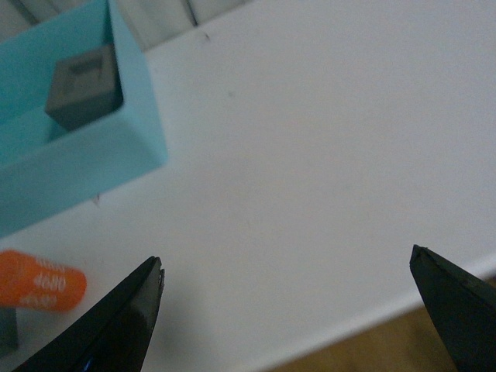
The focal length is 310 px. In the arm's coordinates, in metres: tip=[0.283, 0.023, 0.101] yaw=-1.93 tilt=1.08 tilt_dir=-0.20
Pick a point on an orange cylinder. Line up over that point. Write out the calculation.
Orange cylinder: pixel (33, 282)
Going straight down, the gripper lands at: (319, 328)
Offset right in the picture ~ -0.241 m
Offset up in the picture ~ 0.033 m
Picture right, in the arm's axes = (cos(yaw), sin(yaw)) = (cos(-1.93), sin(-1.93)) = (-0.352, -0.936)
Picture up, in the arm's axes = (-sin(yaw), cos(yaw)) = (0.936, -0.352)
Move = offset right * picture right + offset up * picture up = -0.241 * (-0.352, -0.936) + 0.033 * (0.936, -0.352) = (0.116, 0.214) m
Goal = tip + move = (0.283, 0.023) + (0.116, 0.214) = (0.399, 0.237) m
Length of the move = sqrt(0.116**2 + 0.214**2) = 0.243 m
Lined up already (within 0.02 m)? 0.243 >= 0.02, so no
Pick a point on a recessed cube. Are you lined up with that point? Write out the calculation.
Recessed cube: pixel (85, 89)
Going straight down, the gripper lands at: (319, 328)
Offset right in the picture ~ -0.234 m
Offset up in the picture ~ 0.248 m
Picture right, in the arm's axes = (cos(yaw), sin(yaw)) = (cos(-1.93), sin(-1.93)) = (-0.352, -0.936)
Picture up, in the arm's axes = (-sin(yaw), cos(yaw)) = (0.936, -0.352)
Move = offset right * picture right + offset up * picture up = -0.234 * (-0.352, -0.936) + 0.248 * (0.936, -0.352) = (0.314, 0.132) m
Goal = tip + move = (0.283, 0.023) + (0.314, 0.132) = (0.597, 0.155) m
Length of the move = sqrt(0.314**2 + 0.132**2) = 0.341 m
Lined up (within 0.02 m)? 0.341 >= 0.02, so no
